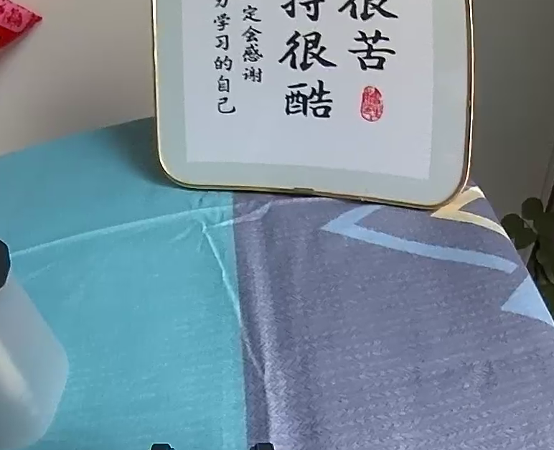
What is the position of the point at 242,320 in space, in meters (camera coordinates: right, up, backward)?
(-0.015, -0.043, -0.197)

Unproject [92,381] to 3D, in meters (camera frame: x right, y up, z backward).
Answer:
(-0.082, -0.068, -0.176)

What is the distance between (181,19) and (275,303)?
7.42 inches

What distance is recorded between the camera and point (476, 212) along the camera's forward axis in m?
0.25

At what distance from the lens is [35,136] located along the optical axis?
602 millimetres

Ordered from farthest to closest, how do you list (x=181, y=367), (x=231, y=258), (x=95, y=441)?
(x=231, y=258), (x=181, y=367), (x=95, y=441)

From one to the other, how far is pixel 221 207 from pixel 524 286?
0.576ft

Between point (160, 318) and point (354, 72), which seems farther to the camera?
point (354, 72)

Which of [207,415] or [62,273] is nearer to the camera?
[207,415]

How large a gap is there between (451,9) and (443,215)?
0.398 feet

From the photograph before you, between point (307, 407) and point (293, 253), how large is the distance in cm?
8.8

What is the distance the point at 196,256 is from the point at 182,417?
0.309 ft

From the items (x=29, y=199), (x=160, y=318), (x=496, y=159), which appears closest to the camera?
(x=160, y=318)

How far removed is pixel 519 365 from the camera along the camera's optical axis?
0.17 meters

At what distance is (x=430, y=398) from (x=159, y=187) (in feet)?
0.71

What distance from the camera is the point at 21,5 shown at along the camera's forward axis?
47.4 centimetres

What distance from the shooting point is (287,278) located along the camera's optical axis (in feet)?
0.71

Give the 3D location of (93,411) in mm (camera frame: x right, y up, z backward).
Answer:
(-78, -77, -163)

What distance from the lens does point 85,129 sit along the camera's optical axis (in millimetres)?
606

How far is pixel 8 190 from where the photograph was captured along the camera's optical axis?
1.101 feet

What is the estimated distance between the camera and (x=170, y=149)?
0.28 metres

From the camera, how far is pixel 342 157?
10.06 inches

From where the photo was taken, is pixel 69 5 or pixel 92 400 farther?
pixel 69 5
